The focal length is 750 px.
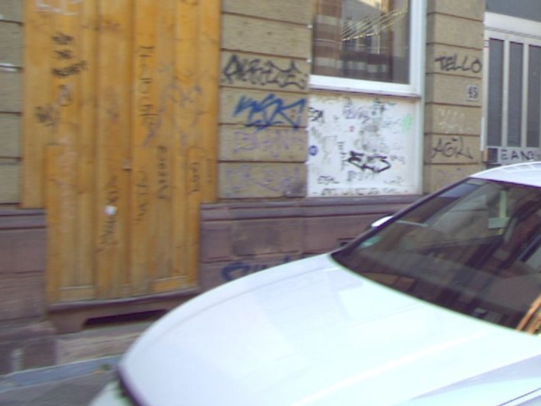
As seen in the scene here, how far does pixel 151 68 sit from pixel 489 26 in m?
3.73

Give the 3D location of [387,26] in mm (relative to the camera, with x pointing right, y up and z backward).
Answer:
(1133, 1634, -7127)

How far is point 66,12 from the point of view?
5.18m

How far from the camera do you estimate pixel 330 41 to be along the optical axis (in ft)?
22.6

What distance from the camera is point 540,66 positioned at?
7.91 meters

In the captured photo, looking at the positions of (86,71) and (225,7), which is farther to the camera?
(225,7)

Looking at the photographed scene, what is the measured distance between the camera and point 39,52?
16.8 ft

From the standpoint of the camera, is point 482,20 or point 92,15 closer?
point 92,15

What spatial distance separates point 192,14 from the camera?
5616 mm

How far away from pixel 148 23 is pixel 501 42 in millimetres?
3868

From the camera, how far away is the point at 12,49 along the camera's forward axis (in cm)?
500

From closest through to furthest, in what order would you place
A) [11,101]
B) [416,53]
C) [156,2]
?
1. [11,101]
2. [156,2]
3. [416,53]

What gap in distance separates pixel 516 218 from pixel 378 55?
3.49 m

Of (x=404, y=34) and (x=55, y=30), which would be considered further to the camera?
(x=404, y=34)

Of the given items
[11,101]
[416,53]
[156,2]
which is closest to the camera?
[11,101]

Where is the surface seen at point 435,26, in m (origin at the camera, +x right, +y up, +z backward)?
(1.52, 1.55, -6.72)

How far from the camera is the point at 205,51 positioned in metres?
5.70

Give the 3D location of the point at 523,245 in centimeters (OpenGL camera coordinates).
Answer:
(145, -24, -417)

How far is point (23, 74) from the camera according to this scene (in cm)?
504

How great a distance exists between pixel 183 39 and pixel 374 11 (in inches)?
92.4

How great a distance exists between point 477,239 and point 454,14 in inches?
137

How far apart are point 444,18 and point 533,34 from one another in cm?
162

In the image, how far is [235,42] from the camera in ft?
18.8
